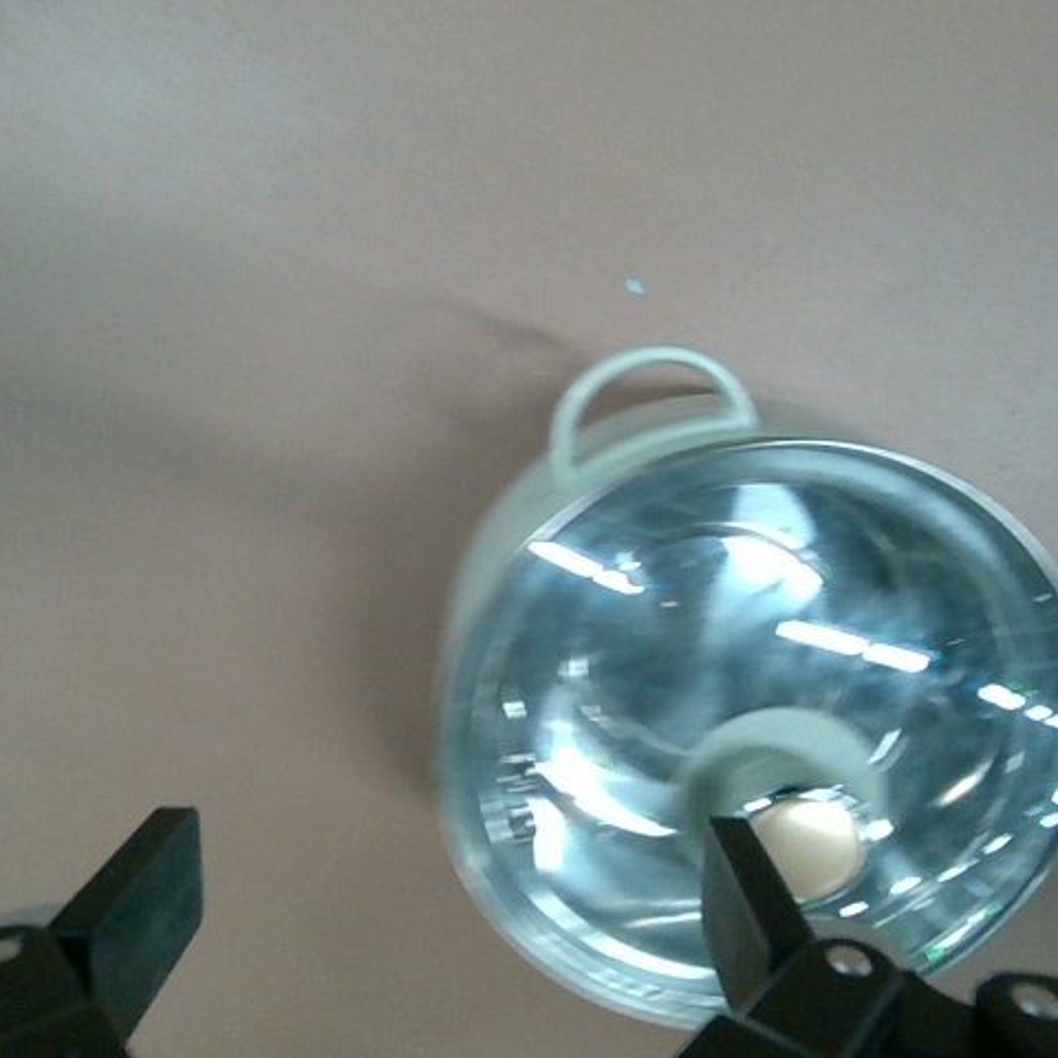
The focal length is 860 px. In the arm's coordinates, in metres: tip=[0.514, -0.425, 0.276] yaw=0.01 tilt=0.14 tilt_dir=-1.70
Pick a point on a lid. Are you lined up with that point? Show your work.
Lid: pixel (805, 638)
Where the gripper would land: (484, 627)
Offset right in the image ~ 0.143 m
Offset up in the image ~ -0.037 m
Image right, in the arm's axes = (cos(yaw), sin(yaw)) = (cos(0.01), sin(0.01)) = (1.000, 0.010)
Image up, in the arm's axes = (-sin(yaw), cos(yaw)) = (-0.010, 1.000)
Move = offset right * image right + offset up * image up = 0.143 * (1.000, 0.010) + (-0.037) * (-0.010, 1.000) = (0.143, -0.036) m
New position = tip + move = (0.514, -0.425) + (0.143, -0.036) = (0.657, -0.461) m
Distance to move = sqrt(0.143**2 + (-0.036)**2) = 0.147 m
Lined up (within 0.02 m)? 0.147 >= 0.02, so no
